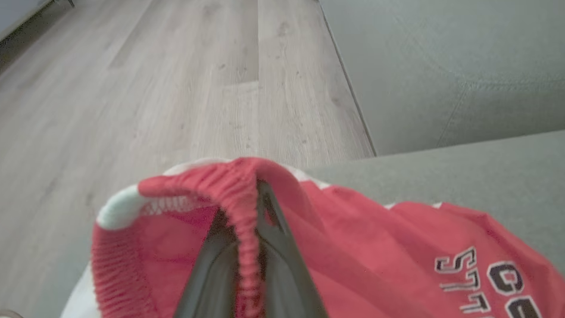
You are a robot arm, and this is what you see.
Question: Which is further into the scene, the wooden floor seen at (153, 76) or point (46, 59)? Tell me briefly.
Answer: Point (46, 59) is deeper.

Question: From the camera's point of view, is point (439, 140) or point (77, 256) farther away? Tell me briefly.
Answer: Farther: point (439, 140)

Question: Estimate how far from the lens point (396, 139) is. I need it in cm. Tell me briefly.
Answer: 51.8 cm from the camera.

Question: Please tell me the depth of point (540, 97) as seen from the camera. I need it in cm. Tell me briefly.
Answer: I'd estimate 38.1 cm.

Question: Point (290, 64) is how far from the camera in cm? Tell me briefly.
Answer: Depth: 111.8 cm.

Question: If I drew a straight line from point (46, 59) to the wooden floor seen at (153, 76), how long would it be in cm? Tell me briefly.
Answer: 89.5 cm or so.

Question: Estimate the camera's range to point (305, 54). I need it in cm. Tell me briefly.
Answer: About 115.1 cm from the camera.

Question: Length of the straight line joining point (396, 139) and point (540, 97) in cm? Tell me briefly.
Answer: ~18.8 cm

